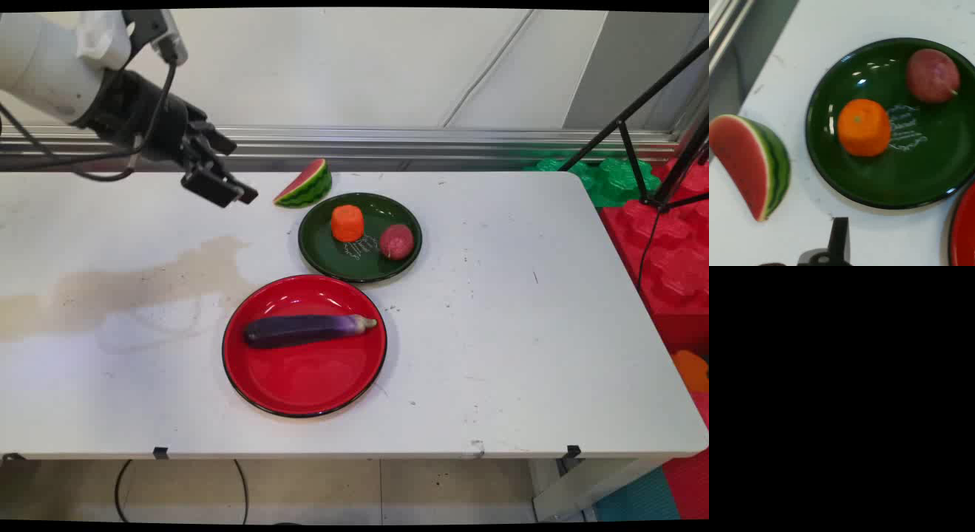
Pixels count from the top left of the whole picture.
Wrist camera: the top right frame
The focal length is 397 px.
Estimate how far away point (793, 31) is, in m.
0.586
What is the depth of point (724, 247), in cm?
48.2
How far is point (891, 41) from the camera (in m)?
0.512
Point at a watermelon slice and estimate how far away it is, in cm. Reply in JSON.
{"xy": [750, 165], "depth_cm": 47.1}
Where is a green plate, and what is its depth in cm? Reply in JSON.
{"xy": [915, 178], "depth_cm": 46.7}
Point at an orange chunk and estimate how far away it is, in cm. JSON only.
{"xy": [864, 126], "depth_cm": 45.1}
